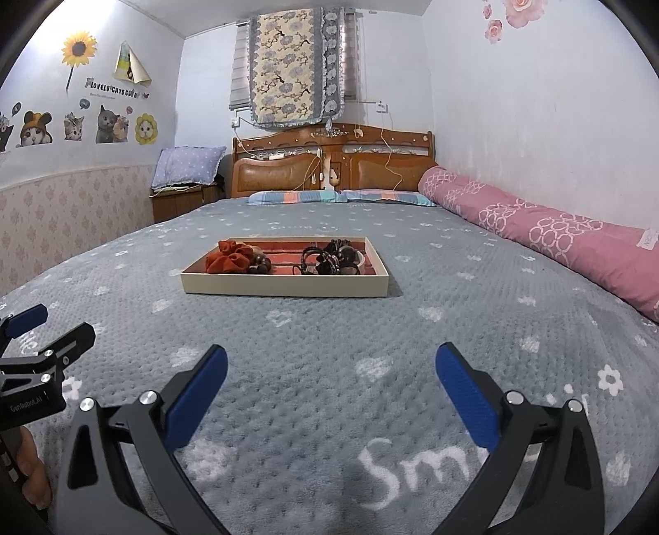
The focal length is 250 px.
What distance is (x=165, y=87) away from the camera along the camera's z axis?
5.293 ft

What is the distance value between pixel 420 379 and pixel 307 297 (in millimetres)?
214

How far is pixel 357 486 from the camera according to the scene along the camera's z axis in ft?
0.370

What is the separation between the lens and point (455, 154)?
1593mm

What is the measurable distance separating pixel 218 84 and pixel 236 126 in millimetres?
564

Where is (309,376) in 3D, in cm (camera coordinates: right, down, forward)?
(-1.9, 9.7, 21.6)

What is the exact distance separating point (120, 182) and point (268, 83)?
1518 millimetres

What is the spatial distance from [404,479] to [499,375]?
14.1 centimetres

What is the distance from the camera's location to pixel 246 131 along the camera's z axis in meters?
2.010

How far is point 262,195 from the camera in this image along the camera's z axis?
165.0cm

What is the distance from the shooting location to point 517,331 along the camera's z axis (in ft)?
0.824

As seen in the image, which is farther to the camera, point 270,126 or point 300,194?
point 270,126

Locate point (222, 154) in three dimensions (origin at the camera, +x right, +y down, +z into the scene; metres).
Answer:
(-0.967, -1.036, 1.951)

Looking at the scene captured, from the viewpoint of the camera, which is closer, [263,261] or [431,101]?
[263,261]

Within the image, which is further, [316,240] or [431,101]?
[431,101]

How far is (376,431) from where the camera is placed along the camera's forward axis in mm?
156

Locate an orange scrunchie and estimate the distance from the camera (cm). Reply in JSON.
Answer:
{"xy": [231, 258], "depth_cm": 38.5}

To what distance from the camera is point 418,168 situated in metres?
1.901
